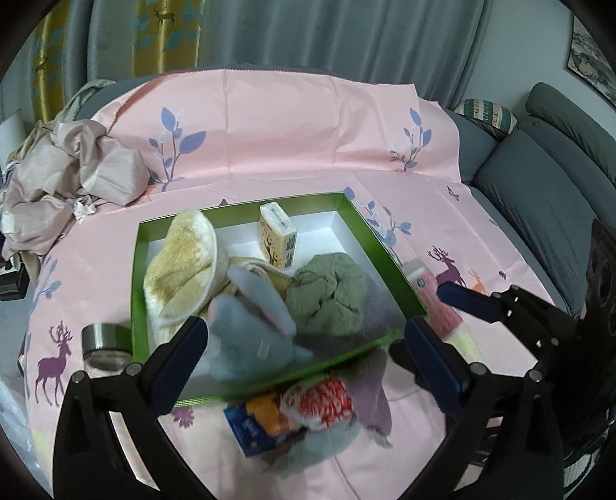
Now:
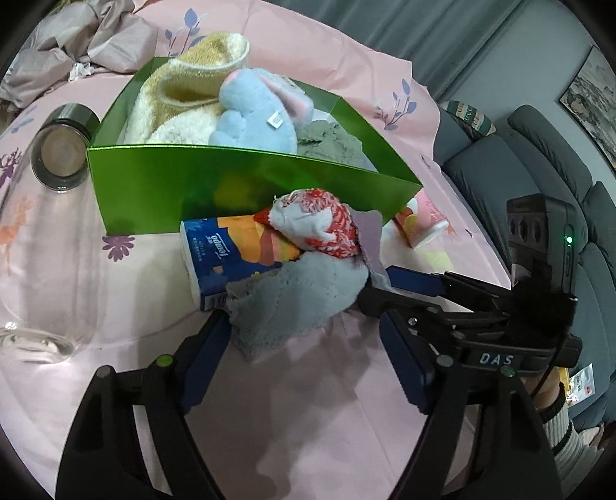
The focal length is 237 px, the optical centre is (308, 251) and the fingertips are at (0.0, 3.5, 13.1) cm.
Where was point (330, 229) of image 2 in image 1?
[321, 422]
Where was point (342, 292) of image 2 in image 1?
[338, 447]
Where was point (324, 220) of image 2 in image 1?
[315, 422]
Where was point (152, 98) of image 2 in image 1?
[157, 299]
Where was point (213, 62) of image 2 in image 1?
[193, 252]
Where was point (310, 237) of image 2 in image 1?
[308, 427]
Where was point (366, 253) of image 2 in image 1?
[360, 415]
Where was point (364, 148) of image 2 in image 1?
[374, 260]
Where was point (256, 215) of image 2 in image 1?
[272, 398]
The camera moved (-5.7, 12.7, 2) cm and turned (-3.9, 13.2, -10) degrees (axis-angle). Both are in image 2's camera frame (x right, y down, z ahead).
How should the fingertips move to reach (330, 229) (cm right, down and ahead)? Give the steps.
Match in image 1: (321, 422)
Lens distortion: too large to triangulate
Depth by eye ≈ 12.7 cm
Right of the camera = (x - centre x) · depth / focal length = (330 - 308) · 12.7 / 237 = 1.2 cm
Down from the camera = (y - centre y) · depth / focal length = (229 - 251) · 12.7 / 237 = -1.2 cm
From the fingertips = (right, down, depth) - fingertips = (1.2, -1.2, 12.7) - (0.0, 3.5, 13.1) = (1.2, -4.7, -0.4) cm
Between the fingers? no
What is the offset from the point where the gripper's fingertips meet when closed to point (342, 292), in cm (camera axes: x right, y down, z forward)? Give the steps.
Match in image 1: (338, 447)
Lens distortion: too large to triangulate
Depth by eye ≈ 13.2 cm
Right of the camera = (x - centre x) · depth / focal length = (342 - 308) · 13.2 / 237 = 1.9 cm
Down from the camera = (y - centre y) · depth / focal length = (292 - 251) · 13.2 / 237 = 2.3 cm
From the fingertips = (right, down, depth) - fingertips = (1.9, 2.3, 13.2) - (0.0, 3.5, 13.1) = (1.9, -1.2, 0.1) cm
Between the fingers? maybe
